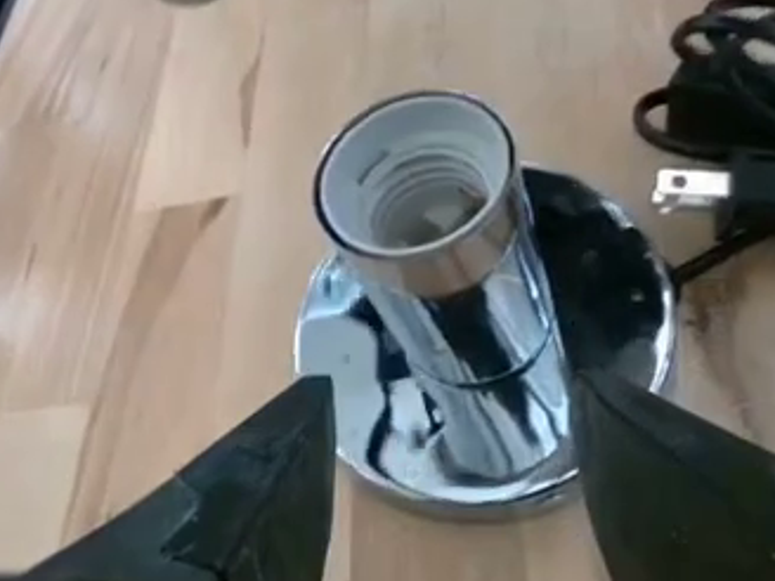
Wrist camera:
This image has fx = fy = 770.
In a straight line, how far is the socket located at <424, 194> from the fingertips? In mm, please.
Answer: 43mm, roughly.
